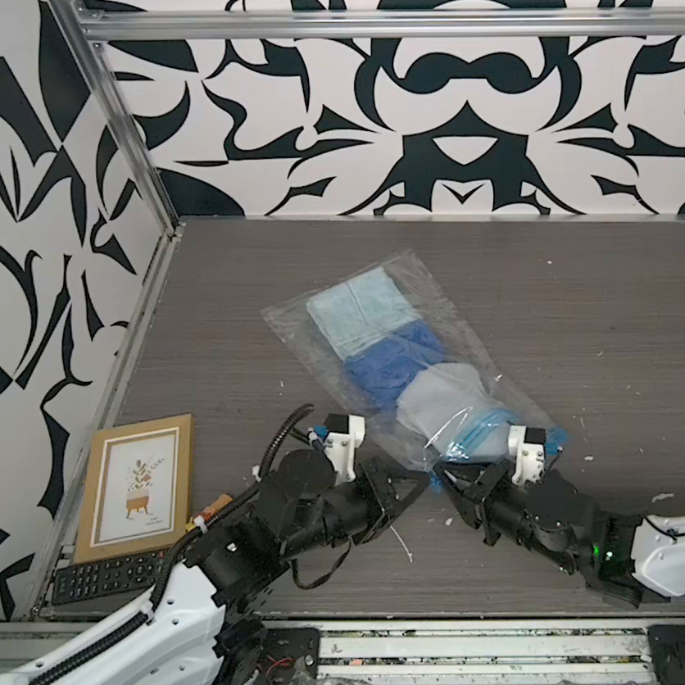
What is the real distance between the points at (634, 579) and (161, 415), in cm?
70.8
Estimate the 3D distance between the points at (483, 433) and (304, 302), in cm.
43.0
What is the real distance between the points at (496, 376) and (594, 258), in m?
0.36
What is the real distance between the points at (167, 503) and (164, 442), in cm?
9.4
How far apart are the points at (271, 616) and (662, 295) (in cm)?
81.1
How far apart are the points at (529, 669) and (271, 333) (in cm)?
61.3
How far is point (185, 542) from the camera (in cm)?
60.9
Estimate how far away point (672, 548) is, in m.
0.58
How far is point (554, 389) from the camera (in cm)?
99.6
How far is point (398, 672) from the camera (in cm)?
75.1
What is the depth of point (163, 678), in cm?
58.6
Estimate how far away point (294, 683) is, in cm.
73.3
